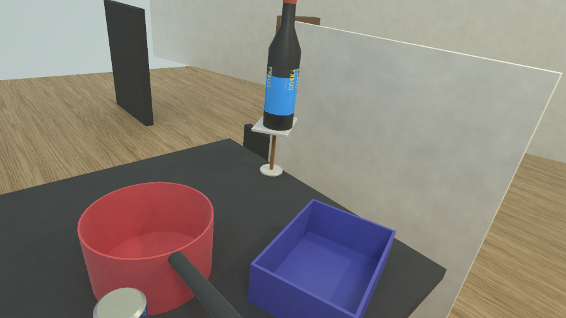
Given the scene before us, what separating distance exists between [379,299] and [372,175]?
1.457ft

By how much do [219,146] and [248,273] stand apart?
53.1cm

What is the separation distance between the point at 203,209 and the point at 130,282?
17.6 cm

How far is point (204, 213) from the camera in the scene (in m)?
0.613

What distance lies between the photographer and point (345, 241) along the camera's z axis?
68.1cm

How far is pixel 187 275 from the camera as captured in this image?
0.427 metres

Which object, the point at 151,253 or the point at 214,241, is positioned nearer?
the point at 151,253

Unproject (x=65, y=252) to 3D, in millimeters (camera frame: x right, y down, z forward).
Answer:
(-388, 166, 603)

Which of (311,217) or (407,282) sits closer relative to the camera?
(407,282)

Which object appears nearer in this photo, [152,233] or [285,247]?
[285,247]

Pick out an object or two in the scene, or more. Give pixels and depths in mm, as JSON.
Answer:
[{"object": "bottle", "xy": [282, 72], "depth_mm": 764}, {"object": "pot", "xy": [150, 234], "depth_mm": 660}, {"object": "bin", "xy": [320, 265], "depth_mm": 632}]

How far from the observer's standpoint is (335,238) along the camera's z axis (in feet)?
2.263

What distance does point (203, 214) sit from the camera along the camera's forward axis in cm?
61.6

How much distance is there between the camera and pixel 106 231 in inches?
23.26

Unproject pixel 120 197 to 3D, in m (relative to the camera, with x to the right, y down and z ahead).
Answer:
(-0.287, 0.069, 0.598)

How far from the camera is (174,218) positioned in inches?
25.90

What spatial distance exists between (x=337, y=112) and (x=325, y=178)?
228 mm

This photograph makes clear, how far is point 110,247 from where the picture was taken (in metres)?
0.608
